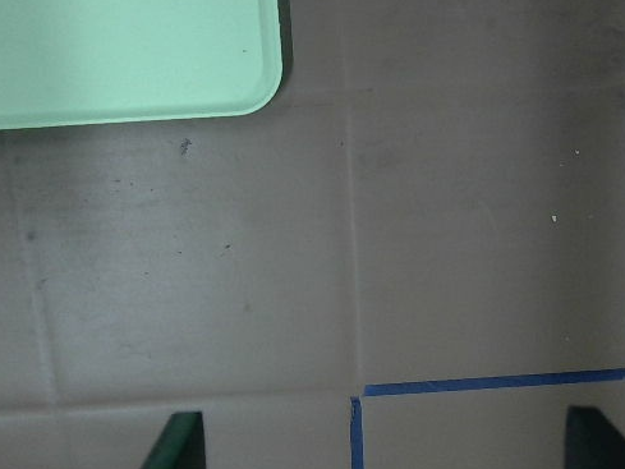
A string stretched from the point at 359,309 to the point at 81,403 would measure 23.7 cm.
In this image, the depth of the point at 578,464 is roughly 13.8 cm.
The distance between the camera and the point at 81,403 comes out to 49.2 cm.
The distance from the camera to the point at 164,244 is 45.8 cm.
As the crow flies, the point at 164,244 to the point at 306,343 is 13.5 cm.
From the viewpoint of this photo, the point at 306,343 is 47.7 cm away.
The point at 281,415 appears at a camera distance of 49.3 cm.
